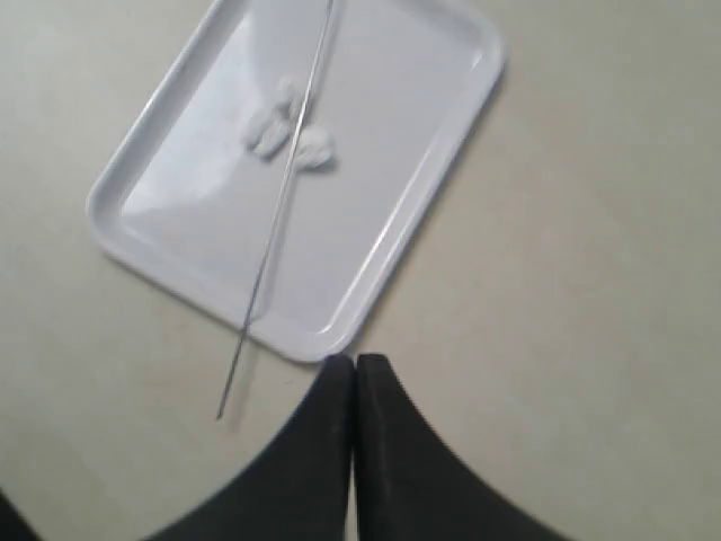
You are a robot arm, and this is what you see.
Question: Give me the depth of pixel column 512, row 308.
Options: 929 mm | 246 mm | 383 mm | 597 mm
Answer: 383 mm

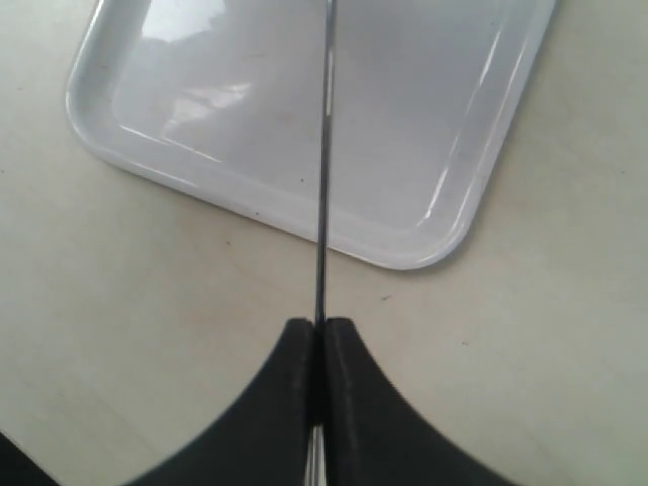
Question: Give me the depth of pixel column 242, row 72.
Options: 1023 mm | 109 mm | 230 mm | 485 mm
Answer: 230 mm

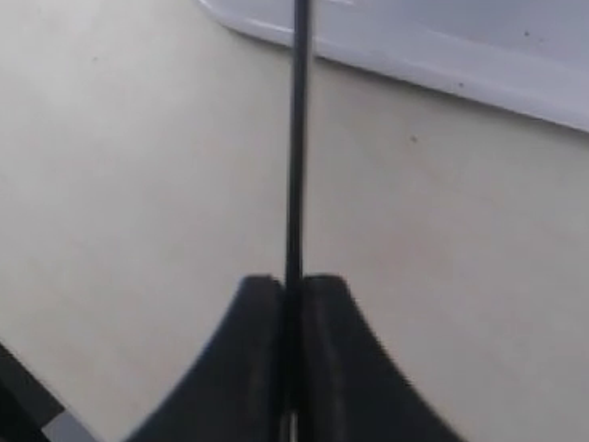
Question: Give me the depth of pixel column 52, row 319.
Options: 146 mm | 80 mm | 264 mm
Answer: 264 mm

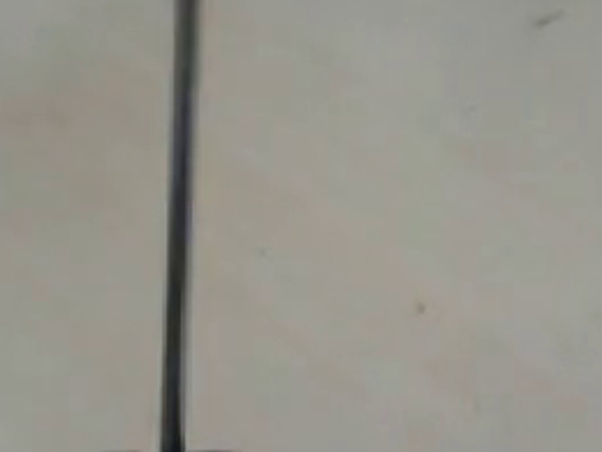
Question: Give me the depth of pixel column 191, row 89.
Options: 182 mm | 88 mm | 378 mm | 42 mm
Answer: 182 mm

